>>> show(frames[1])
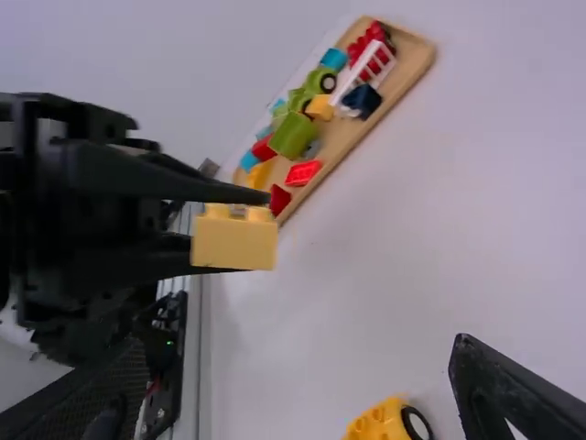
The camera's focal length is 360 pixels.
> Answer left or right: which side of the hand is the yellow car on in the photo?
right
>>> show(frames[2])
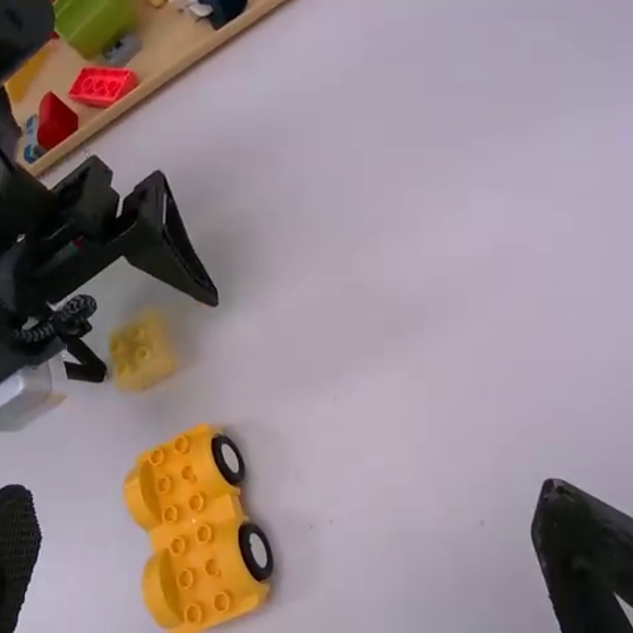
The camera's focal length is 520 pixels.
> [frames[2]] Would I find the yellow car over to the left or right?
left
